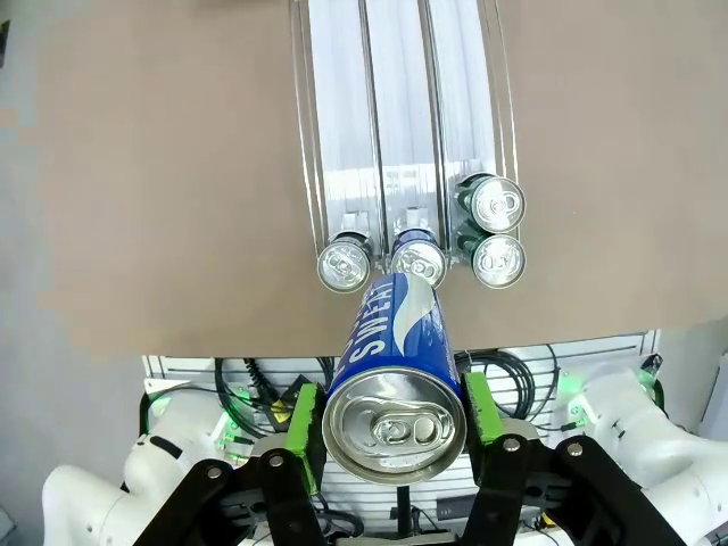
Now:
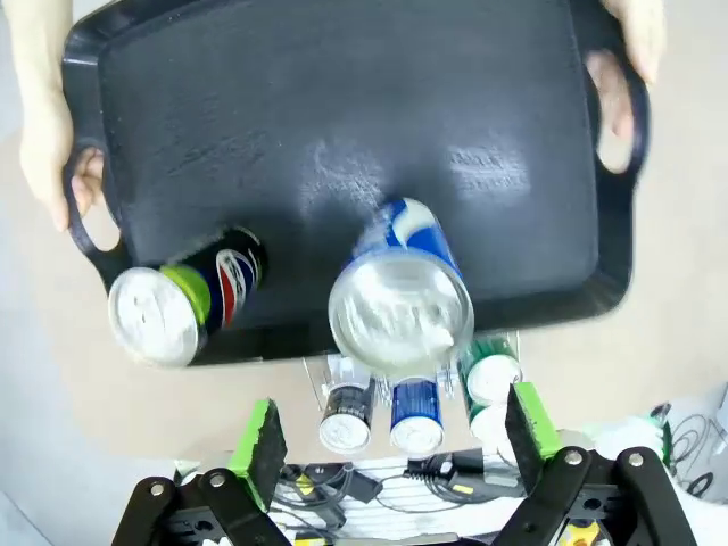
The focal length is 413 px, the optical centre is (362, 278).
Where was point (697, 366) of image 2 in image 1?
[690, 291]
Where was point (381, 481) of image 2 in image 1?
hidden
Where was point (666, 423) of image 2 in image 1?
[656, 381]
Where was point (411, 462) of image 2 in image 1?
hidden
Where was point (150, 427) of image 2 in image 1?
[131, 313]
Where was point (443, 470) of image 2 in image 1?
hidden
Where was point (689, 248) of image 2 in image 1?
[674, 164]
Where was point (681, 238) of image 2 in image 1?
[666, 153]
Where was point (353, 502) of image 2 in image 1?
hidden
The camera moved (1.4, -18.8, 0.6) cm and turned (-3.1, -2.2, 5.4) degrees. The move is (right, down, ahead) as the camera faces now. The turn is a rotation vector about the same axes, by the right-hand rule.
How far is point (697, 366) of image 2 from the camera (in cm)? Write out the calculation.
Match in image 1: (690, 291)
Lens distortion: too large to triangulate
Depth by eye ≈ 46.9 cm
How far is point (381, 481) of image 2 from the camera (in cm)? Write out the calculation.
Match in image 1: hidden, so can't triangulate
Depth by eye ≈ 75.4 cm
